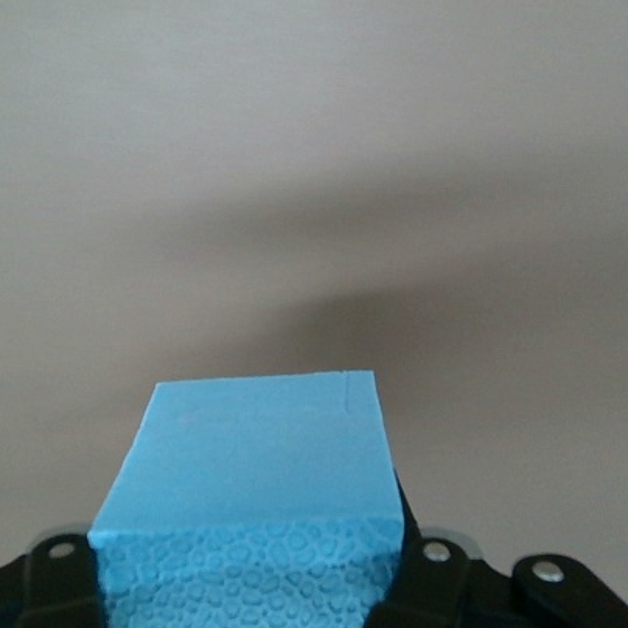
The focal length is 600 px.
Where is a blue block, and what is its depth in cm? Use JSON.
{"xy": [252, 513], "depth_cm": 11.8}
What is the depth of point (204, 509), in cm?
12.0
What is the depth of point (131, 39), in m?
0.278
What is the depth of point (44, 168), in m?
0.292
